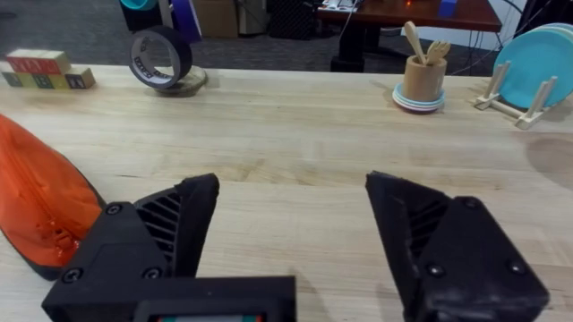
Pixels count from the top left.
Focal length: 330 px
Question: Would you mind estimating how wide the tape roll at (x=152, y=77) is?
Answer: approx. 9.9 cm

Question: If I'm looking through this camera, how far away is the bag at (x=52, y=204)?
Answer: approx. 27.9 cm

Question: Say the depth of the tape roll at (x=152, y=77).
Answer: approx. 56.2 cm

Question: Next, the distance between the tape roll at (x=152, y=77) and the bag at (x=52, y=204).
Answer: approx. 33.6 cm

